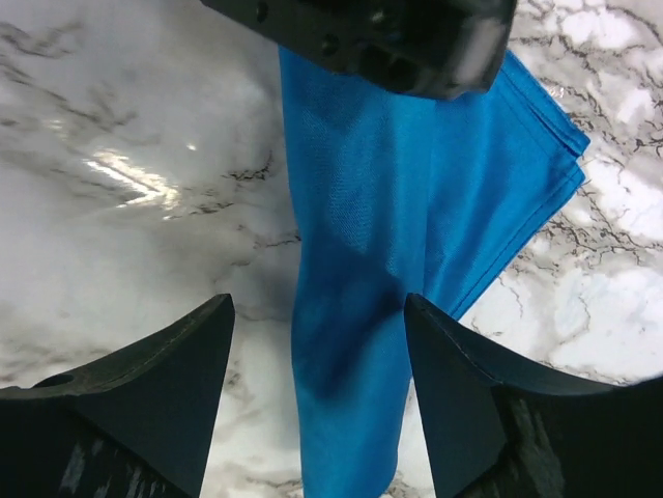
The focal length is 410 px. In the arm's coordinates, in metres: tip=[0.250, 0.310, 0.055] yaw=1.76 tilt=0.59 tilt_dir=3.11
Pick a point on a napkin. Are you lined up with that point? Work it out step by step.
Napkin: at (394, 176)
Spot straight below the gripper: (314, 290)
Gap right in the image ~ 0.030 m
Gap up in the image ~ 0.044 m
Image right, in the arm's axes = (cos(yaw), sin(yaw)) = (cos(1.76), sin(1.76)) = (-0.188, 0.982)
Image up, in the arm's axes = (-sin(yaw), cos(yaw)) = (-0.982, -0.188)
Move = gap right * image right + gap up * image up = 0.030 * (-0.188, 0.982) + 0.044 * (-0.982, -0.188) = (-0.049, 0.021) m
Goal = tip + move = (0.250, 0.310) + (-0.049, 0.021) = (0.201, 0.331) m
Length of the move = sqrt((-0.049)**2 + 0.021**2) = 0.053 m
Lined up (within 0.02 m)? 0.053 >= 0.02, so no
